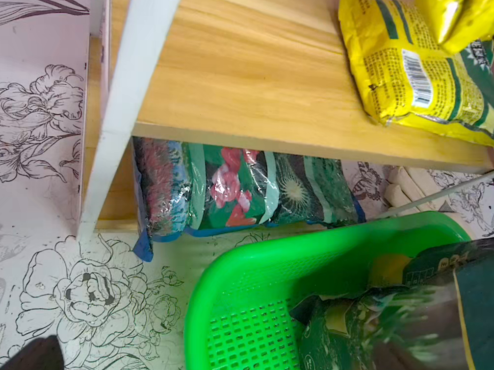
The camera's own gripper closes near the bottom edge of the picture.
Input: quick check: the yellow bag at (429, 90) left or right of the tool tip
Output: right
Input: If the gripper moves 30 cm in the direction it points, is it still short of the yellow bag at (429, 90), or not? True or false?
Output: False
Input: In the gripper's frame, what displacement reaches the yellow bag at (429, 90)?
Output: 12.9 cm to the right, 3.9 cm up, 13.6 cm forward
